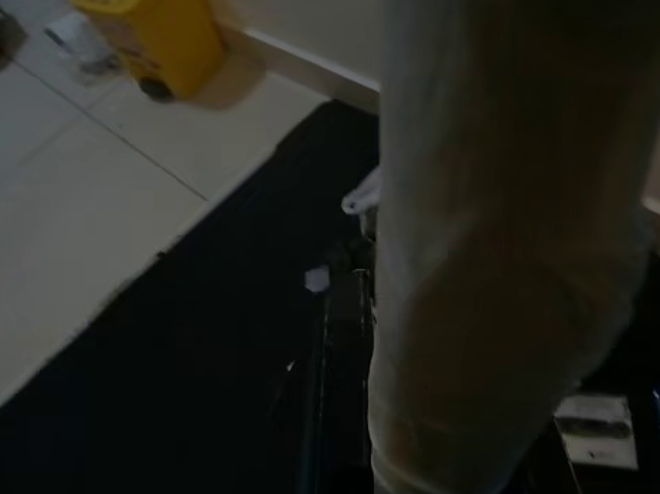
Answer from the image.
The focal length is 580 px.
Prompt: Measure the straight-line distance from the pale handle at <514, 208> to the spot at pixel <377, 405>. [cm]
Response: 2.8 centimeters

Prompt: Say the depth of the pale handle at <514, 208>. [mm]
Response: 47 millimeters

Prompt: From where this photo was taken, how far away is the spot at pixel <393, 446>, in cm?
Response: 6.3 centimeters

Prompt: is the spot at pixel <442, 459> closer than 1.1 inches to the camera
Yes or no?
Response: no

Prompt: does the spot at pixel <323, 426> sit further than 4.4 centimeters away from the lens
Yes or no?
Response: yes

